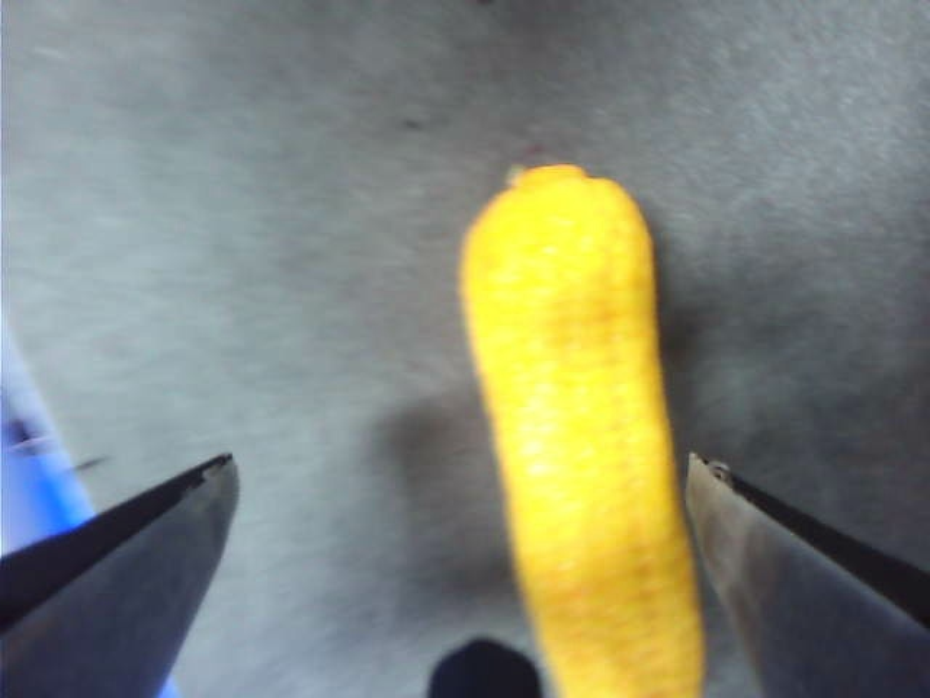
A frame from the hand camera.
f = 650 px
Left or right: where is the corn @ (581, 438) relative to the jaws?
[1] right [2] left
[1]
